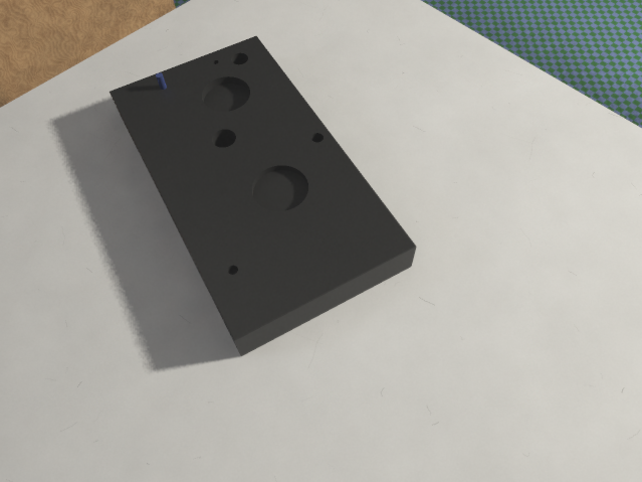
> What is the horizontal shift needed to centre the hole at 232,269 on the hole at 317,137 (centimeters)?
about 10.4 centimetres
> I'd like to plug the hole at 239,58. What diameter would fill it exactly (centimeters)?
about 1.2 centimetres
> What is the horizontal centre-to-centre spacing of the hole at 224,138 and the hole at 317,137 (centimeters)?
about 5.9 centimetres
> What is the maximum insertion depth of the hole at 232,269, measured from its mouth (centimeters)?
about 0.5 centimetres
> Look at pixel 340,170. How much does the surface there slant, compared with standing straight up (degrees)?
about 90 degrees
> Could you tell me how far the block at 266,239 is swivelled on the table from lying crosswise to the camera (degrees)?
about 61 degrees
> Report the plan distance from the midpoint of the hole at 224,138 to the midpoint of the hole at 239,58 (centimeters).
about 7.3 centimetres
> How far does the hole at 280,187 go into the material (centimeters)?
about 0.5 centimetres
